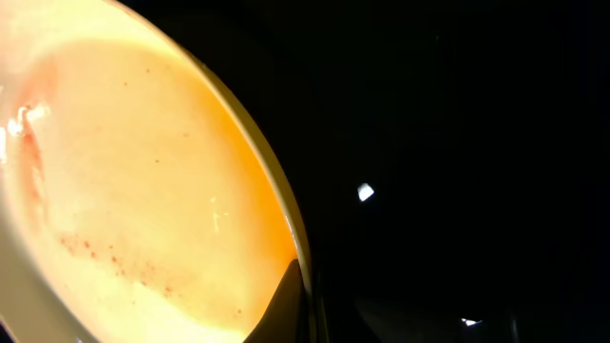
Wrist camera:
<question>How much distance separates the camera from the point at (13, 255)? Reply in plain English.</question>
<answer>The point at (13, 255) has a depth from the camera of 15.4 centimetres.</answer>
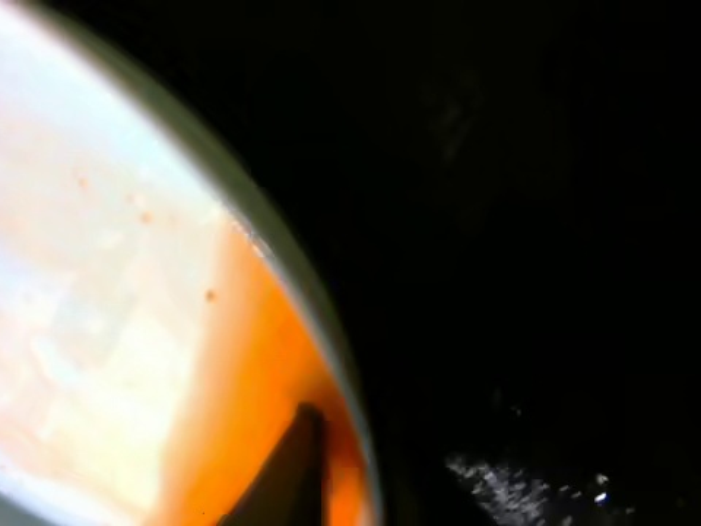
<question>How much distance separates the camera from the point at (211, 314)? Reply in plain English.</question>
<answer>The point at (211, 314) has a depth from the camera of 9.6 centimetres.</answer>
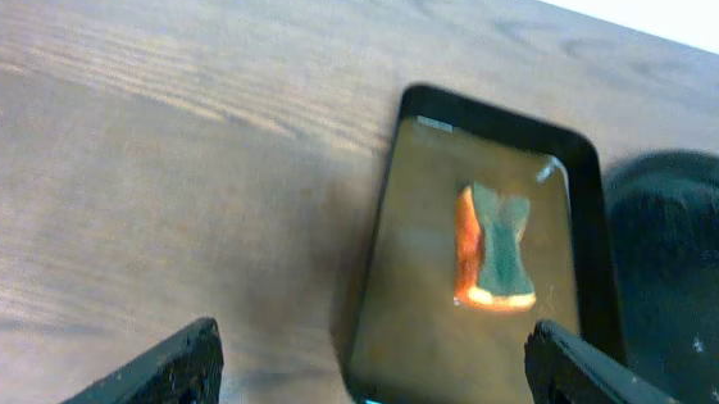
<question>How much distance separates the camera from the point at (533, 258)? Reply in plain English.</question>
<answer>The point at (533, 258) has a depth from the camera of 34.1 centimetres.</answer>
